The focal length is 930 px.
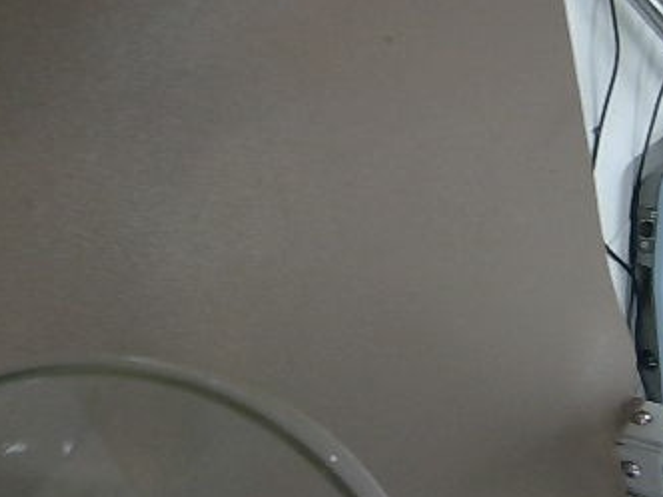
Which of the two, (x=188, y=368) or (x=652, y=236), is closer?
(x=188, y=368)

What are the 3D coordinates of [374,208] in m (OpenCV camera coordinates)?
(0.014, -0.013, 0.300)

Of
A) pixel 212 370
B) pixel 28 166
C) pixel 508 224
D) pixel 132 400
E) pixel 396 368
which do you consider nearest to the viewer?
pixel 28 166

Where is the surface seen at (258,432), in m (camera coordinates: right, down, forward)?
(-0.020, 0.052, 0.269)

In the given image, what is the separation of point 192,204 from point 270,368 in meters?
0.059

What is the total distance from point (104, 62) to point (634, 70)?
0.528 metres

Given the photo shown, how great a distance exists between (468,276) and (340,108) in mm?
96

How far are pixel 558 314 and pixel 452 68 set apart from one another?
132 mm

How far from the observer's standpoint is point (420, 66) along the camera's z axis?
0.308 metres

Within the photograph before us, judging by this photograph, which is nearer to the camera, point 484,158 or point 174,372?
point 174,372

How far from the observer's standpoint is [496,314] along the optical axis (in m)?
0.362

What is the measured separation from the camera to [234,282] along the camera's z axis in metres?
0.260

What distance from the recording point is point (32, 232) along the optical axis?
212 millimetres

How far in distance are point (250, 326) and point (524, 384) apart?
15.9 cm

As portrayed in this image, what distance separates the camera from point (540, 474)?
403 millimetres

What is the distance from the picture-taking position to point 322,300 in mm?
287

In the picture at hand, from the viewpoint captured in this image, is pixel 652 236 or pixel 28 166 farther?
pixel 652 236

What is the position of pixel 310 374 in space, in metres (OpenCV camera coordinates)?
(-0.006, 0.038, 0.288)

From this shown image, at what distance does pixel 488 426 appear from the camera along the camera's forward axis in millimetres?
368

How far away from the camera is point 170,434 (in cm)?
24.4

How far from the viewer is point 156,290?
9.46 inches

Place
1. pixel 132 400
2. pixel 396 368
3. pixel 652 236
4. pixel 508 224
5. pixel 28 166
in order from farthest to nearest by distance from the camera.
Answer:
1. pixel 652 236
2. pixel 508 224
3. pixel 396 368
4. pixel 132 400
5. pixel 28 166

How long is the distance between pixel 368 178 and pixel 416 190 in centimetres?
2.6
